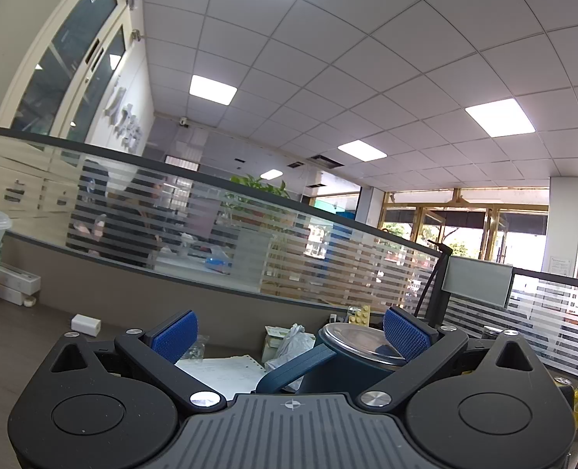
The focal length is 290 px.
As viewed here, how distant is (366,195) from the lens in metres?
5.237

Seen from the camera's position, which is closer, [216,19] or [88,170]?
[88,170]

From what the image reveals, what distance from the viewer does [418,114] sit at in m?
2.553

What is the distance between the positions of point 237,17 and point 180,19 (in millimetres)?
526

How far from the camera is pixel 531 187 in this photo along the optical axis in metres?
2.950

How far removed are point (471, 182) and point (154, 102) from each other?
488.7 centimetres

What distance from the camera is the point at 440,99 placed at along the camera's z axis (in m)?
2.167

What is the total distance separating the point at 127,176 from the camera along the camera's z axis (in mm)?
489

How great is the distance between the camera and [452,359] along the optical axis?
0.240 ft

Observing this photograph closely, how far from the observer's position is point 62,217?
0.446 m

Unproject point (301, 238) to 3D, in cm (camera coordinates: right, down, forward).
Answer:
(2.6, 0.8, 62.7)

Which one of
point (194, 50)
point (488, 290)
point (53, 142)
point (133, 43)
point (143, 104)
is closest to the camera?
point (53, 142)

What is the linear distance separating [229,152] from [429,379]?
5.113 meters

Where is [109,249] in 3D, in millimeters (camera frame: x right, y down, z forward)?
(-351, 26, 488)

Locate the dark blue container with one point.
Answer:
(345, 369)

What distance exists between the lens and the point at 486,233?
3.582 meters

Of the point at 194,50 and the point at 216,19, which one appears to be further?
the point at 194,50

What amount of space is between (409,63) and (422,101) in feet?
1.791
